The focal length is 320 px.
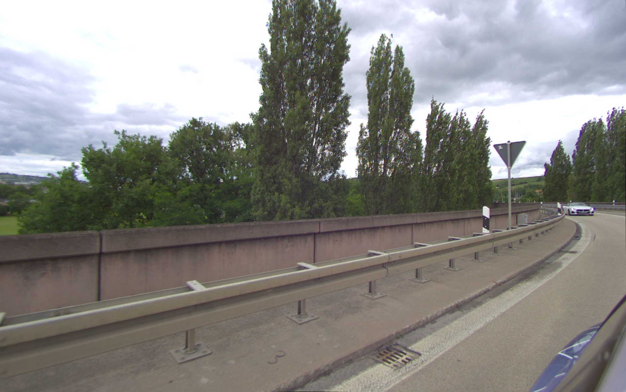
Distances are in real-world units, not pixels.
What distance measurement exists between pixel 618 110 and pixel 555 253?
71032 mm

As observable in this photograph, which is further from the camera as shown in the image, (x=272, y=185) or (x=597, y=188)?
(x=597, y=188)

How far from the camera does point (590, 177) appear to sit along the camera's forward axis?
64436mm

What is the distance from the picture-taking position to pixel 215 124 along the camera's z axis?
1174 inches

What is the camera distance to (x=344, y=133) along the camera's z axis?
62.7ft

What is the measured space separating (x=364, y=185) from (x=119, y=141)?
19.2m

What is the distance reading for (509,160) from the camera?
367 inches

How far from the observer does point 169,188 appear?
2283cm

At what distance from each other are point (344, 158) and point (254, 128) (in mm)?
5269

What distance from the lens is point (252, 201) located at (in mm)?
19520

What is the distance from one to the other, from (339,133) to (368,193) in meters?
11.0

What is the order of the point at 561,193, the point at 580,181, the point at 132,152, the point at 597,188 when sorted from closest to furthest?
1. the point at 132,152
2. the point at 597,188
3. the point at 580,181
4. the point at 561,193

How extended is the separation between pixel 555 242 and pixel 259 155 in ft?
43.7

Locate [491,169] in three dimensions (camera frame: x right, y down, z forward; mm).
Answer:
(29226, -3561, 51897)

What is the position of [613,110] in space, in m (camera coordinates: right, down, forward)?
(55.27, -14.14, 58.67)

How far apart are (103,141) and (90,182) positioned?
3326mm

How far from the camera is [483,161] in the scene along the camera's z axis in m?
52.3

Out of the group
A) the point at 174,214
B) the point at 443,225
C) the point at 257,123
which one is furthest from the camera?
the point at 174,214

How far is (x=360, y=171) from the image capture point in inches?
1125

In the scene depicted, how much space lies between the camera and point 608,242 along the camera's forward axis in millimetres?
11084

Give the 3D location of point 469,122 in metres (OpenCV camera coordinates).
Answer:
(22.45, -9.25, 45.06)

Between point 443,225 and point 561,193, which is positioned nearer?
point 443,225

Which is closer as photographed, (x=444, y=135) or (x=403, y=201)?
(x=403, y=201)
